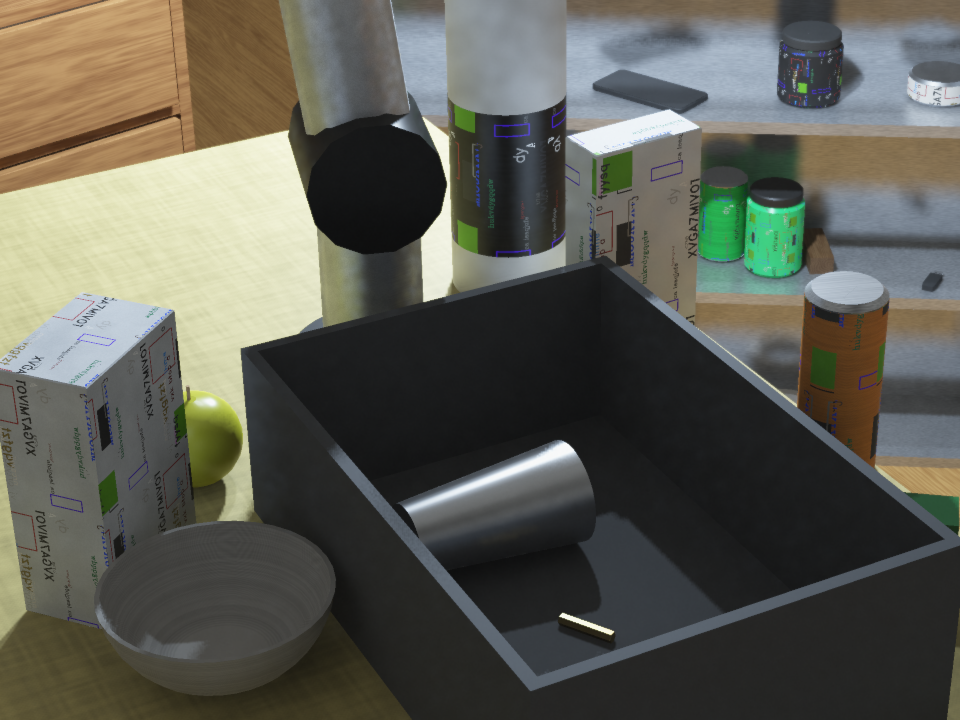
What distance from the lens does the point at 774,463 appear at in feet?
4.125

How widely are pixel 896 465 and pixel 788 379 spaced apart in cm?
23.1

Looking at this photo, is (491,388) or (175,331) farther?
(491,388)

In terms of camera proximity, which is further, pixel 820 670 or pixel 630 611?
pixel 630 611

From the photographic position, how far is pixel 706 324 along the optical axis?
3.123 meters

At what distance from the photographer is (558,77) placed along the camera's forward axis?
1.535 m

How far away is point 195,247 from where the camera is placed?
1698 mm

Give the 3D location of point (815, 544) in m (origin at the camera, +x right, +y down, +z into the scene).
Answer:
(0.196, 0.108, 1.237)

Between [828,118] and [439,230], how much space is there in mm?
1187

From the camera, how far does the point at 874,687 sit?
1130 mm

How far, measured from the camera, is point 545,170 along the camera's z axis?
5.114ft

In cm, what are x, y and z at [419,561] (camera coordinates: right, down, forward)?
(-3.2, 10.5, 110.8)

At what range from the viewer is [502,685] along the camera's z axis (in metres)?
1.044

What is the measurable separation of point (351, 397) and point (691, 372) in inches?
8.54

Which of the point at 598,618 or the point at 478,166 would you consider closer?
the point at 598,618

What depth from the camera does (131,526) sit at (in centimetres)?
124.8

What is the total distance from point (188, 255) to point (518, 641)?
57.2cm

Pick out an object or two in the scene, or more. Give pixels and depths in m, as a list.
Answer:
- box (92, 446): 1.191 m
- cup (506, 509): 1.269 m
